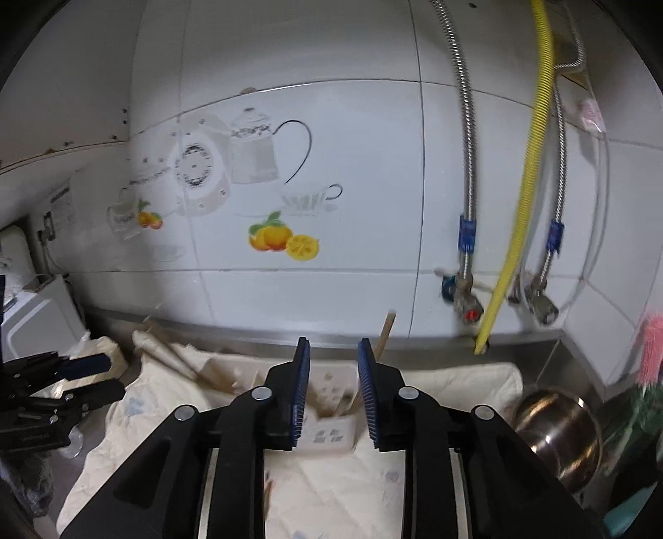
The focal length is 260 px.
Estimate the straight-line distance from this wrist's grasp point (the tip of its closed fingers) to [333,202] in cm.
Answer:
22.1

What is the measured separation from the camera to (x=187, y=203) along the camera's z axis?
0.326 metres

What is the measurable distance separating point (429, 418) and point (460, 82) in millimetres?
291

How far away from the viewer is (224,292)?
1.274 ft

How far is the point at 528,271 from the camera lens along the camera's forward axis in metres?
0.288

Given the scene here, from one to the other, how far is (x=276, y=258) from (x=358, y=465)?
1.048 ft

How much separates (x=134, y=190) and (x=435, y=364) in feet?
1.911

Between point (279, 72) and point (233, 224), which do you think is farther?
point (233, 224)

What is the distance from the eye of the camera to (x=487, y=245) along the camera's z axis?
29.9cm

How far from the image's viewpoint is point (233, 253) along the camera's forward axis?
1.162 ft

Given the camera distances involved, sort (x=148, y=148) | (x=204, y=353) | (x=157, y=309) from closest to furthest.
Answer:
(x=148, y=148), (x=204, y=353), (x=157, y=309)

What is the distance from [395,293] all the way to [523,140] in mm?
288

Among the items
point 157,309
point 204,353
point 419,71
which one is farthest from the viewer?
point 157,309

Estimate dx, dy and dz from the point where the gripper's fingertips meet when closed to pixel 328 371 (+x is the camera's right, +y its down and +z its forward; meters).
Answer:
(-0.004, 0.075, 0.175)

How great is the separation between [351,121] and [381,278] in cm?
20.8

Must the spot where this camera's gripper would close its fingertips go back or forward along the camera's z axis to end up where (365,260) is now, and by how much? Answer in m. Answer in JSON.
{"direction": "forward", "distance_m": 0.206}

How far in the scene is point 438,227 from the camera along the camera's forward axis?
0.300 metres

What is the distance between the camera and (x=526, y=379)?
35.7 cm

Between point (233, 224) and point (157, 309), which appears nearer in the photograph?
point (233, 224)

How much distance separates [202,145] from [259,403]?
1.142 ft

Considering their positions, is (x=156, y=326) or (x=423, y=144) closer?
(x=423, y=144)

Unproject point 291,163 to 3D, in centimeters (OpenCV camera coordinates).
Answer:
(-4.9, -14.6, 28.9)

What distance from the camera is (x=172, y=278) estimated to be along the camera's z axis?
392mm

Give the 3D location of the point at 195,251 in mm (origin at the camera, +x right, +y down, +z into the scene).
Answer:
(-214, -47, 362)

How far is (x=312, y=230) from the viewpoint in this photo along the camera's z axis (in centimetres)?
32.5

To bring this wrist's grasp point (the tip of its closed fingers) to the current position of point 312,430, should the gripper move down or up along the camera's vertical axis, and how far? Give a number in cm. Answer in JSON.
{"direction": "down", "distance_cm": 14.4}

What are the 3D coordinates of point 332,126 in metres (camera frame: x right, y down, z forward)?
(0.002, -0.184, 0.262)
